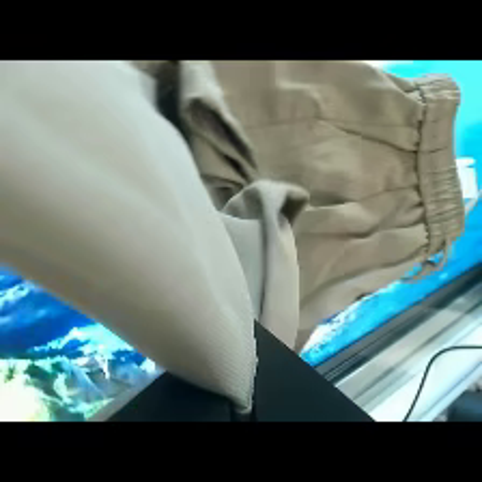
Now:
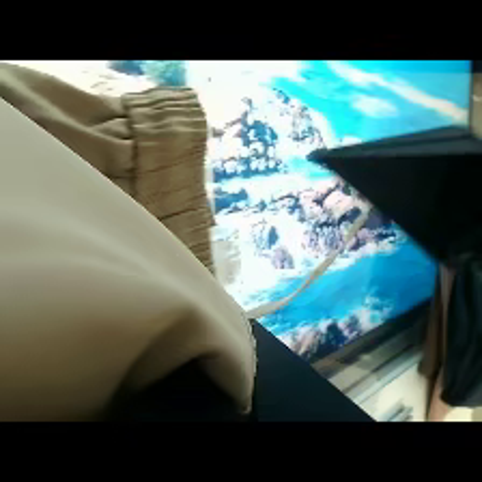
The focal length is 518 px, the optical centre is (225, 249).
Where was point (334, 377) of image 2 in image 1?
[433, 321]
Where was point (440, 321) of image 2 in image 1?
out of view
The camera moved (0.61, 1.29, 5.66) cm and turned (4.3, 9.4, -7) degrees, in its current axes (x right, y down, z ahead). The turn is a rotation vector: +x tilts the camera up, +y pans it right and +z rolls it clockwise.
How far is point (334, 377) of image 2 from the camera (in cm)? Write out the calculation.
Match in image 1: (433, 321)
Lens distortion: small
With the camera's turn undone = (433, 321) rotated by (-4.3, -9.4, 7) degrees = (330, 376)
Shift in x = 330 - 334 = -4 px, too small to triangulate
Estimated depth ≈ 59.4 cm
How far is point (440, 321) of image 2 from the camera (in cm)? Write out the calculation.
Match in image 1: out of view, so can't triangulate
Estimated depth ≈ 73.7 cm
